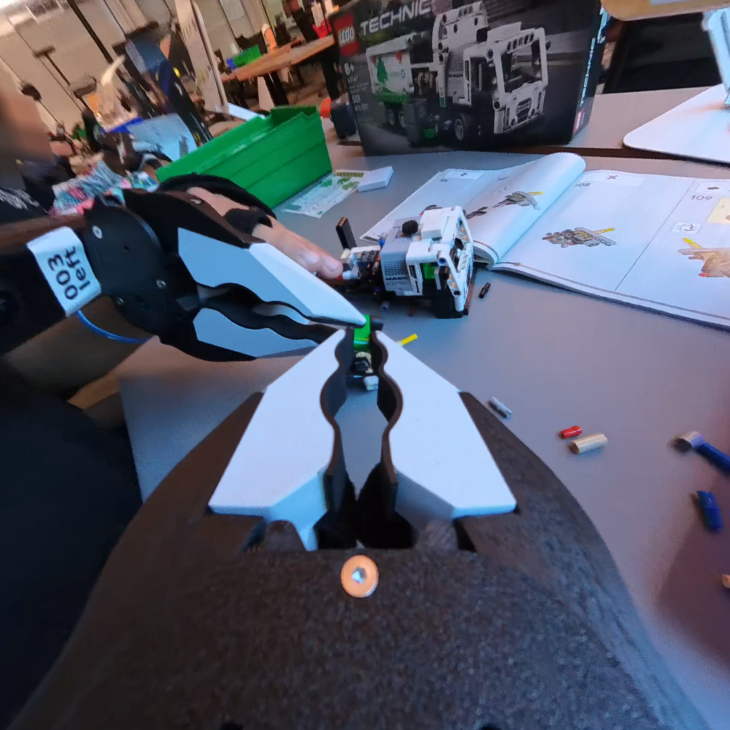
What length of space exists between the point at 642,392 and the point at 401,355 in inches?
6.81

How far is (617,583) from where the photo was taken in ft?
0.171

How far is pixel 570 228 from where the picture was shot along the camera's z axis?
0.935ft

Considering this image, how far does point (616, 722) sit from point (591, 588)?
0.69 inches

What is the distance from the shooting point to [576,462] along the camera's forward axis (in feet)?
0.572

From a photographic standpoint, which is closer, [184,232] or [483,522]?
[483,522]

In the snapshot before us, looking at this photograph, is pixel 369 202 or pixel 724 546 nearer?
pixel 724 546

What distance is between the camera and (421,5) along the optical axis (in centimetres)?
38.1

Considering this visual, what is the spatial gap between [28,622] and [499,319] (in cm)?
35.4

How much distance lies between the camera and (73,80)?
421.5 cm

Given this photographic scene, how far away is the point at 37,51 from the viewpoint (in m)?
4.045

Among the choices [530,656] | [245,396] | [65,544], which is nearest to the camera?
[530,656]

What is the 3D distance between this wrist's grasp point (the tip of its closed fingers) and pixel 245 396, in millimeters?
180

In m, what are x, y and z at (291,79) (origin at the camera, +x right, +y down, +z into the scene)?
(-1.122, -4.376, 4.697)

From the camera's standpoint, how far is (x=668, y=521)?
148 millimetres

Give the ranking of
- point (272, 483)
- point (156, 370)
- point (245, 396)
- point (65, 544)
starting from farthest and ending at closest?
point (156, 370)
point (245, 396)
point (65, 544)
point (272, 483)

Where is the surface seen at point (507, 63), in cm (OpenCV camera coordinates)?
(17.2, -36.5, 37.1)

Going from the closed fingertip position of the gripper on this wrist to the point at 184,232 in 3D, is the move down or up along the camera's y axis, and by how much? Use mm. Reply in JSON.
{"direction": "up", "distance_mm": 50}

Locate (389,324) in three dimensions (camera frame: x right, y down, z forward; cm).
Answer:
(2.3, -3.8, 28.9)

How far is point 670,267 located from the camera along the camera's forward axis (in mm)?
232

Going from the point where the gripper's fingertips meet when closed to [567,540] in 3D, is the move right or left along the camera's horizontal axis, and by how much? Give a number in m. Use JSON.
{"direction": "right", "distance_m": 0.039}

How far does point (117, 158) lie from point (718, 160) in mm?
1461

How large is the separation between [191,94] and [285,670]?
5.672 feet

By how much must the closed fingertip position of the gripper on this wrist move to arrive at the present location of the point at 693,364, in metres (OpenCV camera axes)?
(0.202, 0.015, 0.035)

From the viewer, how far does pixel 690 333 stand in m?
0.200

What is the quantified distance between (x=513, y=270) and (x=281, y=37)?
6.411 metres

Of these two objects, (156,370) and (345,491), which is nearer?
(345,491)
